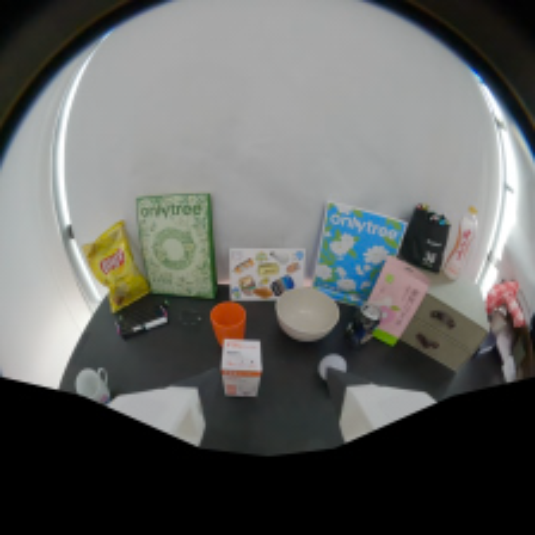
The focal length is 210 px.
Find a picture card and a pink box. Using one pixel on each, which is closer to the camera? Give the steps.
Picture card: at (266, 273), depth ≈ 57.5 cm
Pink box: at (397, 299), depth ≈ 43.6 cm
Comparison: 43.6 < 57.5
Closer to the camera: pink box
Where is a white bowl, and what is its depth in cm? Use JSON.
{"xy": [306, 314], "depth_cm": 53.4}
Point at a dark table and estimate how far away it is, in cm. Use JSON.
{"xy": [180, 347], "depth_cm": 43.4}
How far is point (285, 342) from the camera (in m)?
0.47
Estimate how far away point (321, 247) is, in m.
0.54
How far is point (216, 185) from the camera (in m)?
0.46
